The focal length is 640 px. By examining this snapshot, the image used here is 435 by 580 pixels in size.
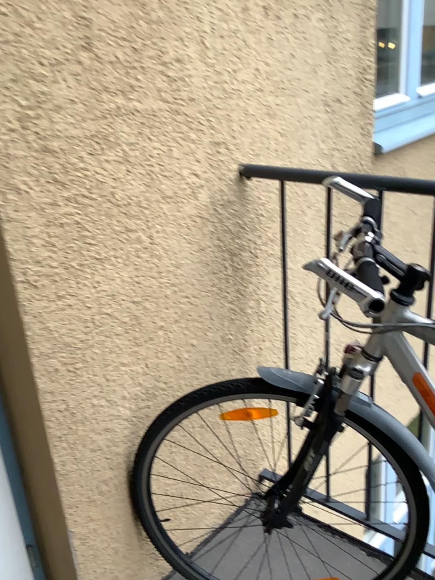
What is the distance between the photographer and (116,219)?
135 cm

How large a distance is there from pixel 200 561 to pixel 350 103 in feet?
4.63

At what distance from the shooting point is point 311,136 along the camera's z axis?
184 centimetres

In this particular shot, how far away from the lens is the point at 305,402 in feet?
4.53

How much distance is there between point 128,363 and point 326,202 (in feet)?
2.43

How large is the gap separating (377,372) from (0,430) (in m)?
1.02

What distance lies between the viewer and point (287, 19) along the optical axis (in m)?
1.66

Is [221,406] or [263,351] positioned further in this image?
[263,351]

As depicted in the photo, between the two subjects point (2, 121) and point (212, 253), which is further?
point (212, 253)

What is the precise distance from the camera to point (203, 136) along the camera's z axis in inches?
59.5

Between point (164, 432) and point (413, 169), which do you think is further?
point (413, 169)

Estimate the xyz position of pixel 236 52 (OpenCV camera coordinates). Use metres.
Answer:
(0.05, -0.57, 1.54)

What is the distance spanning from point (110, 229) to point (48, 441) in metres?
0.48

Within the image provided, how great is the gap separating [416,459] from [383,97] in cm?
166

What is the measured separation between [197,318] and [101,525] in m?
0.55

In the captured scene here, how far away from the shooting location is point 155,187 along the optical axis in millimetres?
1424

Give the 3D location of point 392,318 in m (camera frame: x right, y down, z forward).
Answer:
(0.31, 0.05, 1.15)

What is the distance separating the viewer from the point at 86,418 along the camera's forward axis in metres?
1.39

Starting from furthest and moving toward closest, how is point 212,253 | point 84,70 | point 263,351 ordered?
point 263,351 → point 212,253 → point 84,70

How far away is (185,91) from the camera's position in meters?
1.44

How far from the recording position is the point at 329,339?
1.98 metres

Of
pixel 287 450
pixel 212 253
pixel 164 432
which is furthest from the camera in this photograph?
pixel 287 450

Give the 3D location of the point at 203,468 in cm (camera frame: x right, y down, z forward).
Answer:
(-4, 50, 177)
